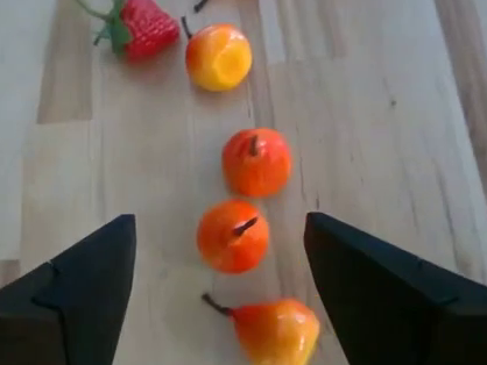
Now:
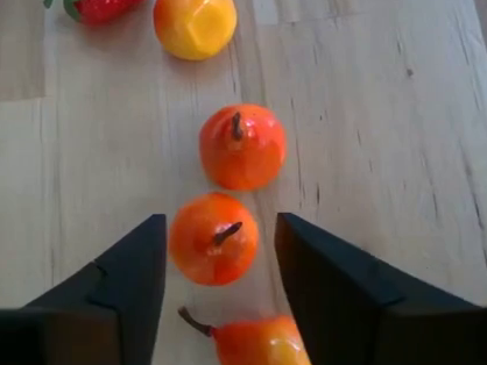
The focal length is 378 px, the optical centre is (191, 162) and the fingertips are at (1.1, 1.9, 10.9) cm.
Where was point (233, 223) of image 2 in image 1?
[249, 224]
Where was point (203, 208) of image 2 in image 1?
[224, 211]
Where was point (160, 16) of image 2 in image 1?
[191, 57]
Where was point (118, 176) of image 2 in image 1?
[153, 184]
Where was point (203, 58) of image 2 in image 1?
[224, 90]
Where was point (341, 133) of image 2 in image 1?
[337, 152]
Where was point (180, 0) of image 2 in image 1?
[207, 45]
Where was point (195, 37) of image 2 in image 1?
[219, 74]
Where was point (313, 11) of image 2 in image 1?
[315, 52]
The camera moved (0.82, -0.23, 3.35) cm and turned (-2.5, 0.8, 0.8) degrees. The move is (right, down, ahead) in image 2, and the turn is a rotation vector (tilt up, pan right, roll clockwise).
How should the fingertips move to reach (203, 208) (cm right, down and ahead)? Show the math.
Same point in image 1: (224, 211)
Lens distortion: small
With the camera's turn undone = (224, 211) rotated by (2.5, -0.8, -0.8) degrees = (219, 194)
Parallax in x = 219 - 203 = 16 px
Pixels from centre = 219 - 191 = 28 px
Depth = (focal length × move right - pixels from centre × move ahead) / parallax = (378 × 0.82 - 28 × 3.35) / 16 = (309.96 - 93.8) / 16 = 216.16 / 16 = 13.5 cm
Right of the camera = (x - centre x) × depth / focal length = (203 - 191) × 13.5 / 378 = 0.4 cm
Down from the camera = (y - centre y) × depth / focal length = (208 - 162) × 13.5 / 378 = 1.6 cm
Offset = (right, down, depth) - fingertips = (0.4, 1.6, 13.5) - (1.1, 1.9, 10.9) = (-0.7, -0.3, 2.6) cm
Is that point where the fingertips would close? no
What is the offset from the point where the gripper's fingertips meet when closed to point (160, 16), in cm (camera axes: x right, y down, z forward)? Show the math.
Same point in image 1: (191, 57)
Lens distortion: small
With the camera's turn undone = (191, 57) rotated by (2.5, -0.8, -0.8) degrees = (184, 39)
Parallax in x = 184 - 160 = 24 px
Pixels from centre = 184 - 191 = -7 px
Depth = (focal length × move right - pixels from centre × move ahead) / parallax = (378 × 0.82 - (-7) × 3.35) / 24 = (309.96 - (-23.45)) / 24 = 333.41 / 24 = 13.9 cm
Right of the camera = (x - centre x) × depth / focal length = (160 - 191) × 13.9 / 378 = -1.1 cm
Down from the camera = (y - centre y) × depth / focal length = (16 - 162) × 13.9 / 378 = -5.4 cm
Offset = (right, down, depth) - fingertips = (-1.1, -5.4, 13.9) - (1.1, 1.9, 10.9) = (-2.2, -7.3, 3.0) cm
Is that point where the fingertips would close? no
